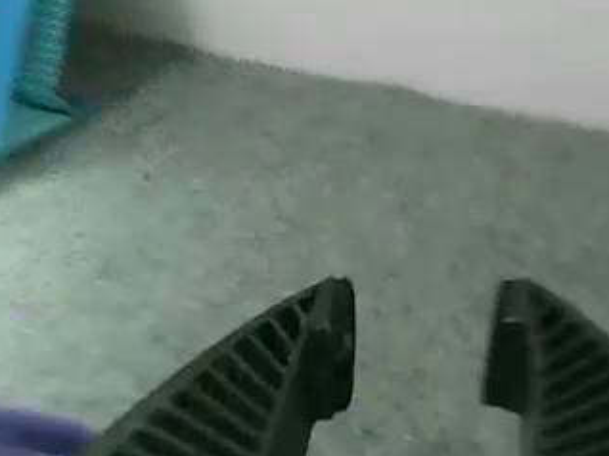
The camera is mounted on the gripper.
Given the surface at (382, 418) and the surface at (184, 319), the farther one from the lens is the surface at (184, 319).
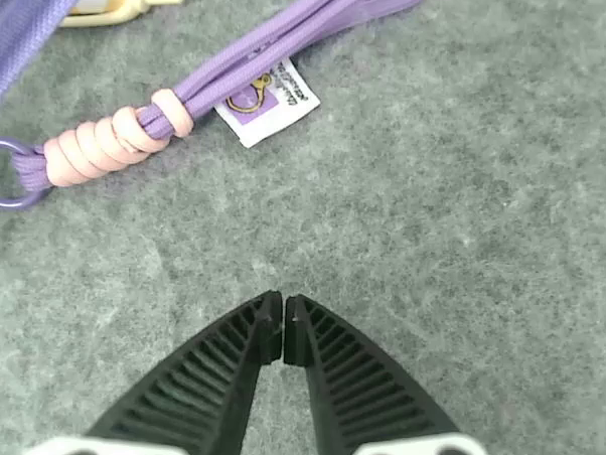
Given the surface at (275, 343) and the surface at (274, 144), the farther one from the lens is the surface at (274, 144).
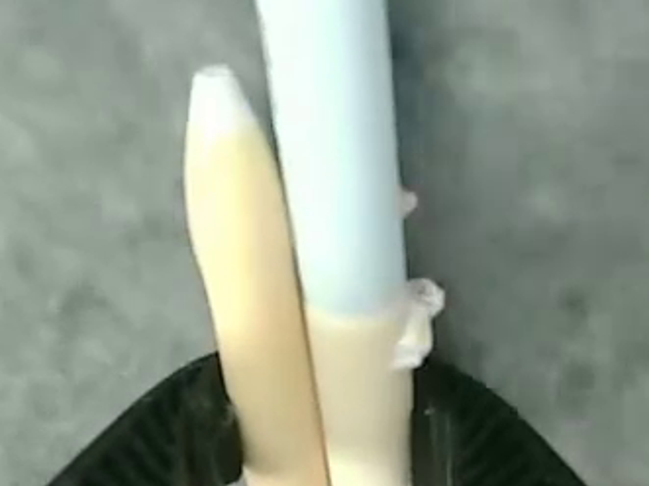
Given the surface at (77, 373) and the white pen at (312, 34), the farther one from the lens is the surface at (77, 373).
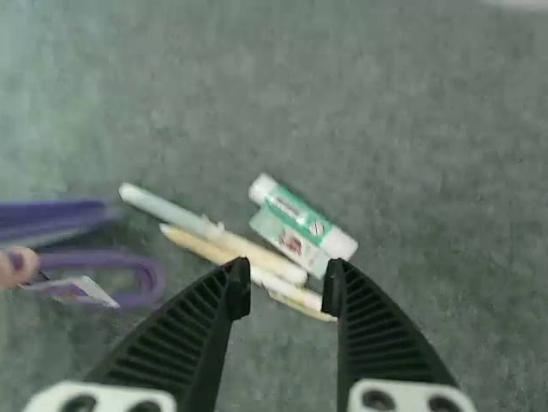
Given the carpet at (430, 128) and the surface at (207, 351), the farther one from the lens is the carpet at (430, 128).
